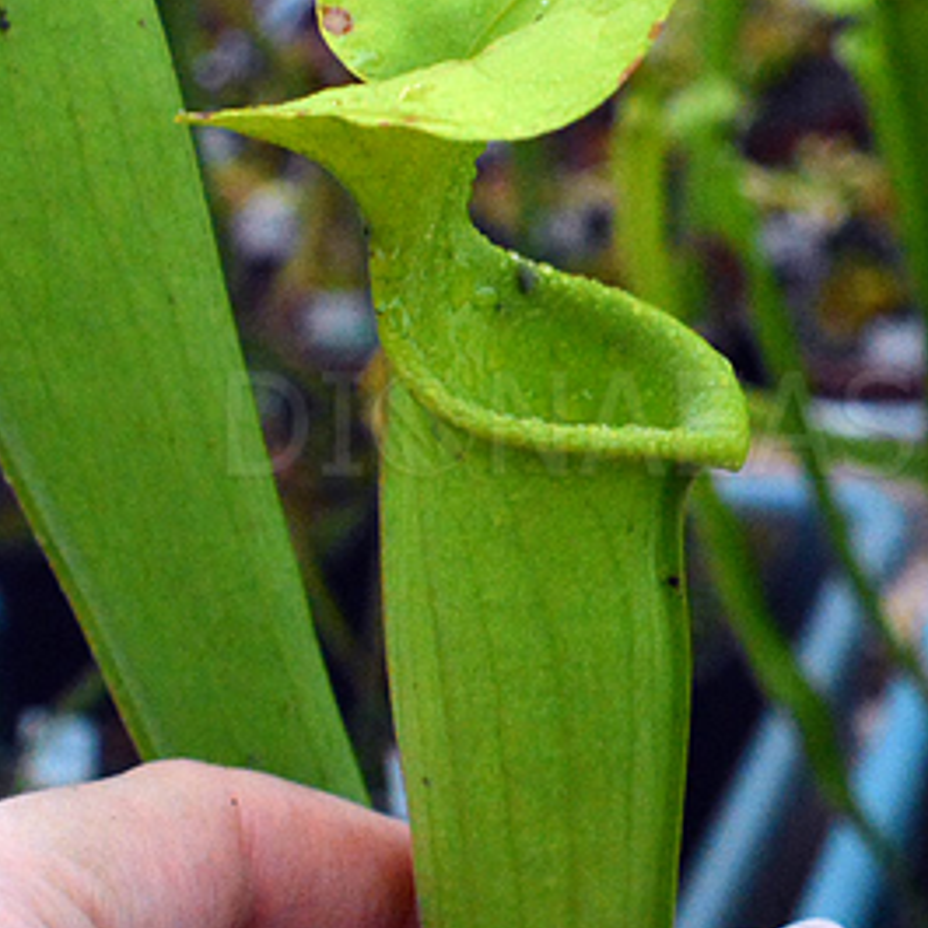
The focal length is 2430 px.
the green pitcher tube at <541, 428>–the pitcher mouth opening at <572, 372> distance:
2.3 cm
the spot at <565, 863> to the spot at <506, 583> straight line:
3.3 cm
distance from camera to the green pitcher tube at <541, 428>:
24.7 cm
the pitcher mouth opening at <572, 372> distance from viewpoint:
26.9 cm
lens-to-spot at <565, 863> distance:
26.5 cm
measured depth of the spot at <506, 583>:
25.4 cm
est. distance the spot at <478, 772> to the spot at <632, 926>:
2.8 cm
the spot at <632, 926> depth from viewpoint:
27.3 cm
